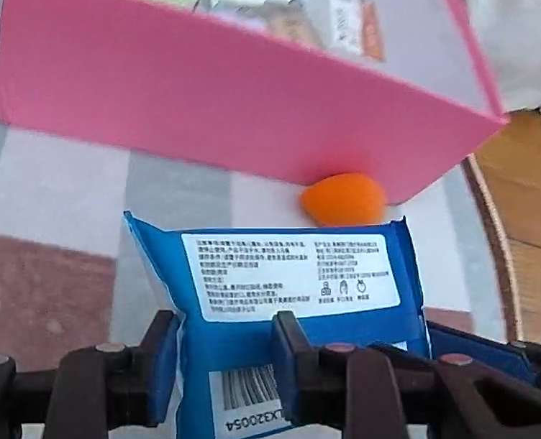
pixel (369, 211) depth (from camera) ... 32 cm
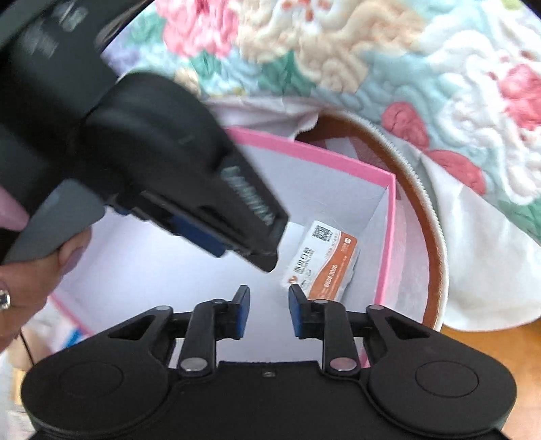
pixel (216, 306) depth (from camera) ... 9 cm
